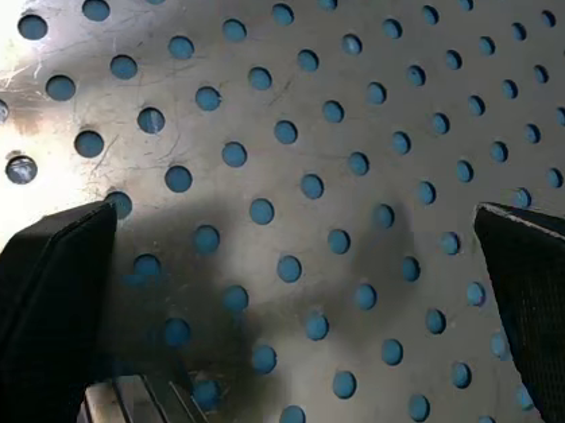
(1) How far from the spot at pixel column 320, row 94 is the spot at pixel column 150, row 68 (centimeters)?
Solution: 4.4 cm.
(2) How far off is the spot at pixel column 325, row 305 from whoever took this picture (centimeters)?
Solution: 13.0 cm.
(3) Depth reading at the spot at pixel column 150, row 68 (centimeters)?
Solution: 11.9 cm.
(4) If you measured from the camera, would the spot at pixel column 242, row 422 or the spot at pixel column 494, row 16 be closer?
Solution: The spot at pixel column 242, row 422.
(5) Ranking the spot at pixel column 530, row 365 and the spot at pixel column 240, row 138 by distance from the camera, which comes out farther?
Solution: The spot at pixel column 240, row 138.
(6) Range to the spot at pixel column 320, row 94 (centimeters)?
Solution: 13.7 cm.
